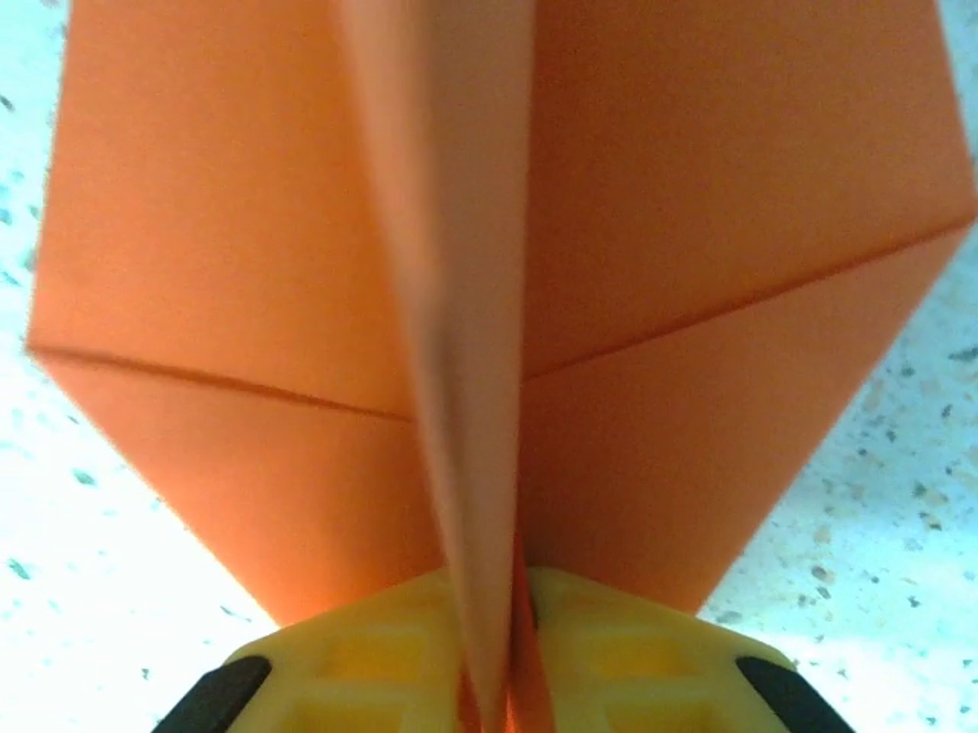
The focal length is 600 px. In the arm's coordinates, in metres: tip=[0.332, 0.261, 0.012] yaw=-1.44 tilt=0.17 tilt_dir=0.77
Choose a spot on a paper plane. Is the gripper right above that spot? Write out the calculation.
Paper plane: pixel (688, 229)
Where the gripper would land: (500, 594)
Error right in the picture ≈ 0.024 m
Error up in the picture ≈ 0.055 m
Picture right, in the arm's axes = (cos(yaw), sin(yaw)) = (cos(-1.44), sin(-1.44)) = (0.130, -0.991)
Picture up, in the arm's axes = (-sin(yaw), cos(yaw)) = (0.991, 0.130)
Move = error right · picture right + error up · picture up = 0.024 · (0.130, -0.991) + 0.055 · (0.991, 0.130) = (0.058, -0.017) m
New position = tip + move = (0.332, 0.261) + (0.058, -0.017) = (0.390, 0.244) m
Length of the move = √(0.058² + (-0.017)²) = 0.060 m
Lined up (within 0.02 m)? 0.060 ≥ 0.02, so no
